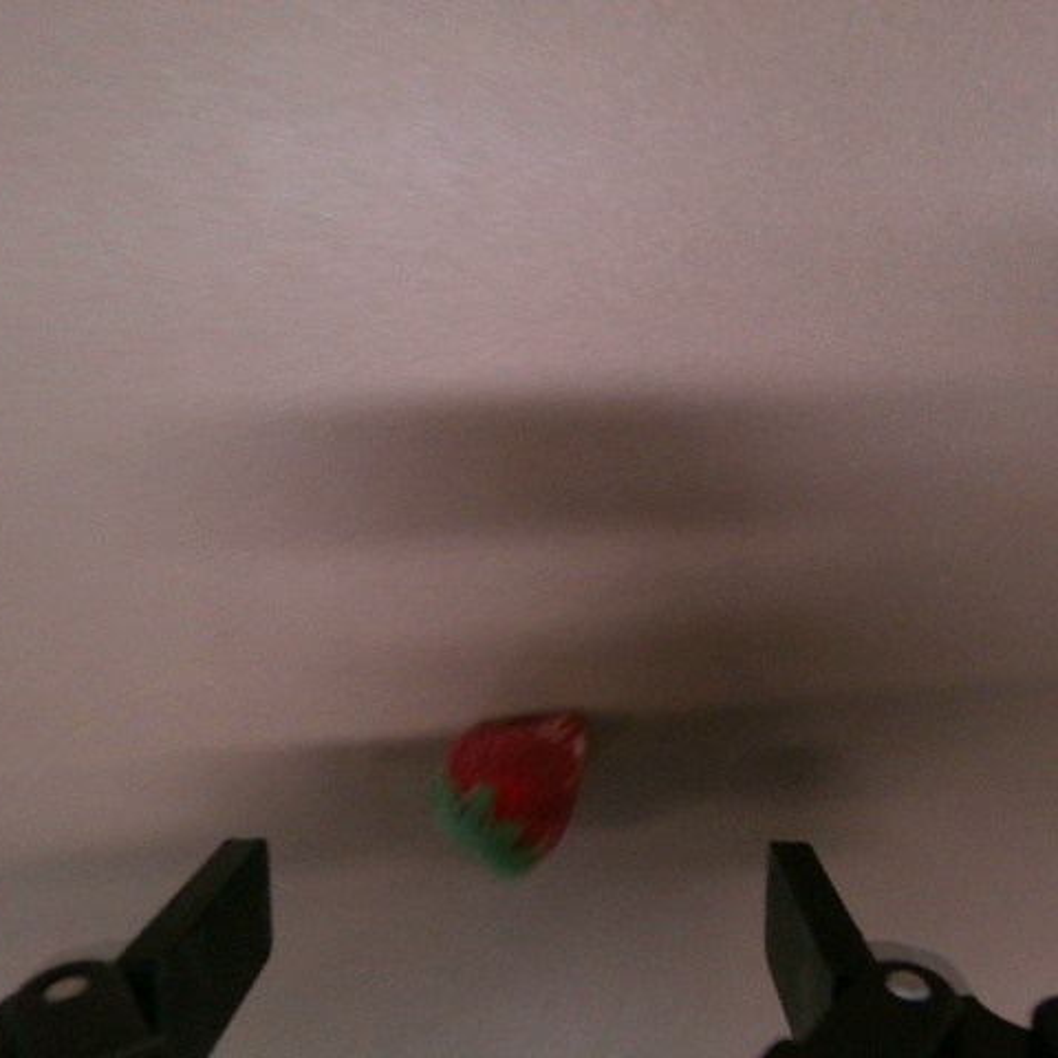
Q: Determine the physical width of the strawberry.
A: 2.8 cm
Q: In this picture, how far from the camera is the strawberry?
A: 17.0 cm
